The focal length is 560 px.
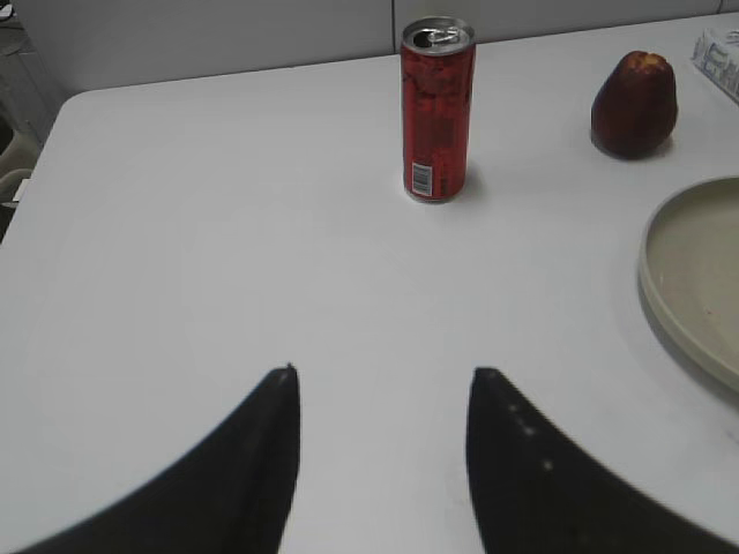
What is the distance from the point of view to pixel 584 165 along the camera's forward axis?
1.751ft

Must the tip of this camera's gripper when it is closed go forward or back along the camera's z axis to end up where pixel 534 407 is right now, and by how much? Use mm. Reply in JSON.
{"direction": "back", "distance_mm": 21}

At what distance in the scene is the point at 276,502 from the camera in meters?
0.10

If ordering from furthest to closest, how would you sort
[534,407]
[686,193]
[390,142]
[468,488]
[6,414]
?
1. [390,142]
2. [686,193]
3. [6,414]
4. [468,488]
5. [534,407]

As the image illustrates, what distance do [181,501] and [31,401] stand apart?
1.273 ft

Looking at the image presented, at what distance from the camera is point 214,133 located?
0.60 m

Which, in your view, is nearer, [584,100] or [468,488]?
[468,488]

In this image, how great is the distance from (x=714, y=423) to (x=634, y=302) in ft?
0.32

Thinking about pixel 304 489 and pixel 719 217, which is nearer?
pixel 304 489

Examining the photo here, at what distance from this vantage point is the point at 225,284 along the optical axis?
455 mm

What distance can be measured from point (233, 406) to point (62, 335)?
15.3 cm

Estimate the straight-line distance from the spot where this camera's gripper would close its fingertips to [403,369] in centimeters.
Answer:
27.7

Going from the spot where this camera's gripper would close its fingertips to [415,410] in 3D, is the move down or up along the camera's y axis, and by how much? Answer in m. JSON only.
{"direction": "down", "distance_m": 0.065}

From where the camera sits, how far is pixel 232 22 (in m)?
0.64

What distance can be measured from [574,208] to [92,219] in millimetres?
428

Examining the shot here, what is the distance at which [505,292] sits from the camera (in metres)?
0.44

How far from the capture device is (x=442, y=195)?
505 mm

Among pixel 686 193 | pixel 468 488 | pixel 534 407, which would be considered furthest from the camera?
pixel 686 193

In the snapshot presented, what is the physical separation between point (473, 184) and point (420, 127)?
94 mm

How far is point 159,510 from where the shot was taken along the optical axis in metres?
0.07

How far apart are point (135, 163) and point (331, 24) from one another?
271 mm

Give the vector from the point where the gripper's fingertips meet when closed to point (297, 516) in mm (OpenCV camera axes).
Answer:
(-46, 115, 210)

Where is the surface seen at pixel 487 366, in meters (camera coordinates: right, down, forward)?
(0.079, 0.073, 0.391)

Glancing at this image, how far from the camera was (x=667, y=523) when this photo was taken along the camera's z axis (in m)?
0.07

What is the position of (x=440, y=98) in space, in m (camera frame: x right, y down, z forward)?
(0.051, -0.124, 0.432)

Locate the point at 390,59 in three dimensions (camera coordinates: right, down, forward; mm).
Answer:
(21, -242, 680)
